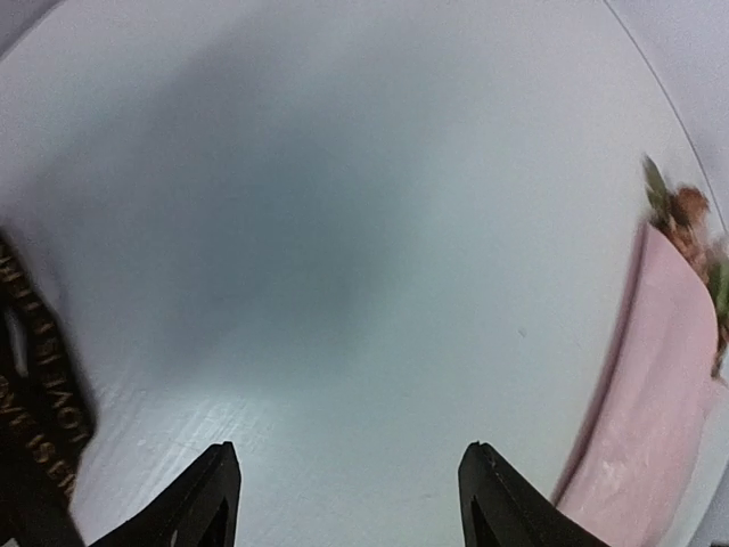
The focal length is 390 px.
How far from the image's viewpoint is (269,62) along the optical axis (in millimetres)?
179

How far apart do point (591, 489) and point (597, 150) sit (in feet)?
0.894

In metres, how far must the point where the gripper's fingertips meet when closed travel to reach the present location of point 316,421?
0.097

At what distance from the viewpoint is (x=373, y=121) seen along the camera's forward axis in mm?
198

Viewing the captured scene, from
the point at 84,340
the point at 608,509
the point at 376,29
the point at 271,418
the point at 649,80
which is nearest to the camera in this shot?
the point at 84,340

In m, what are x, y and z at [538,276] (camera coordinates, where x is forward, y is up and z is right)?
(0.237, -0.007, 0.121)

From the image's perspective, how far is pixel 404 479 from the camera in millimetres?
202

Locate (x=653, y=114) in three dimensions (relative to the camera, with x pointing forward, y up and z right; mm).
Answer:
(313, 165, 325)

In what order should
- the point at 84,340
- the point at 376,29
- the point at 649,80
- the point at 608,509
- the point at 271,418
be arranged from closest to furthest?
the point at 84,340
the point at 271,418
the point at 376,29
the point at 608,509
the point at 649,80

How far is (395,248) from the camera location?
201 mm

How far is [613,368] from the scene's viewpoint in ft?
0.885

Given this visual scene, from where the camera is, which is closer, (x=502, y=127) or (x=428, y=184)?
(x=428, y=184)

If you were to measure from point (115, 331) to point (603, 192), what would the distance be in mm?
343

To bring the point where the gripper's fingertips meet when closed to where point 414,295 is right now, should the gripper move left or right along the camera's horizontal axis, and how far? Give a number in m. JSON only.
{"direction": "right", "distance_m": 0.031}

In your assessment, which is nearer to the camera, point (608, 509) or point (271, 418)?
point (271, 418)

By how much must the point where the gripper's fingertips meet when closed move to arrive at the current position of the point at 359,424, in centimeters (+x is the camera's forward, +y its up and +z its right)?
(9.9, -3.1, 0.2)

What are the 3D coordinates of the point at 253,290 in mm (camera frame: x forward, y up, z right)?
(177, -11, -47)

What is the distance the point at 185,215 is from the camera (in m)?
0.166

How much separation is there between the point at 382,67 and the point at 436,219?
9.2 cm

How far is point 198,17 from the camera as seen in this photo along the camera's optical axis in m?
0.166

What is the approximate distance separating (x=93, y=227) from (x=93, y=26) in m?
0.110

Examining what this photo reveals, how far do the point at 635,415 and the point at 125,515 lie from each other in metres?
0.349

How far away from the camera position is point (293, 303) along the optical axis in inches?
7.20

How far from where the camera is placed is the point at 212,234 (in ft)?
0.558

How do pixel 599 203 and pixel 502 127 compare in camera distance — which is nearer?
pixel 502 127

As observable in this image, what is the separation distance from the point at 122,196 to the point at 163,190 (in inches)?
0.80

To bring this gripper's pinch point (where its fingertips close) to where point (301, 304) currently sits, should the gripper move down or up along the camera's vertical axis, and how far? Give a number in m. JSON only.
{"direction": "up", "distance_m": 0.033}
